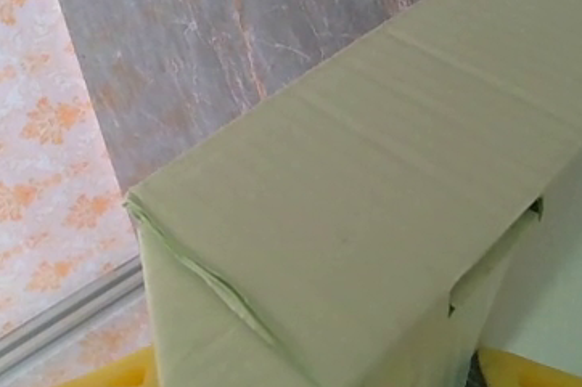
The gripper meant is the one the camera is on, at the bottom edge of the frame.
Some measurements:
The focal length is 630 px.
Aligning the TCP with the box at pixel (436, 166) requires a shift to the right.
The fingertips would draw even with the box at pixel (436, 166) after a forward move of 0.3 in.
